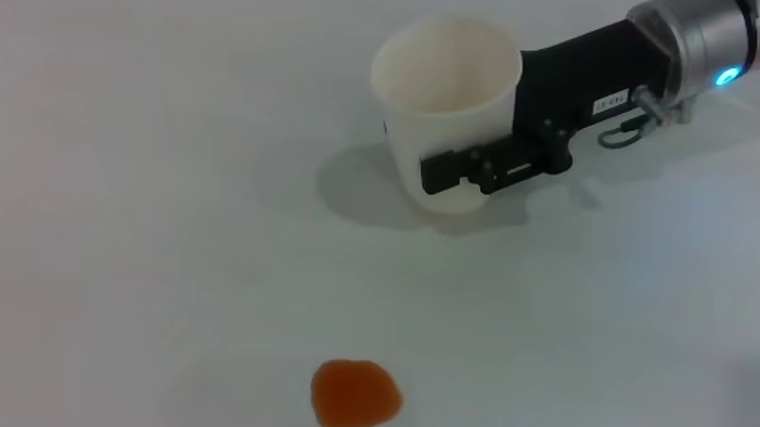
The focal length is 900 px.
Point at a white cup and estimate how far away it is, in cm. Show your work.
Position in the image: (445, 75)
Edge pixels: (422, 206), (456, 14)
Span in the image = √((456 - 422)² + (206 - 14)²) = 195 px
Physical span ≈ 9.6 cm
Distance = focal length · physical span / span in the image = 900 · 9.6 / 195 = 44.3 cm
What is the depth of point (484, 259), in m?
0.47
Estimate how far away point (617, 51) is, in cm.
45.5
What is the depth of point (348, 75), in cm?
57.9
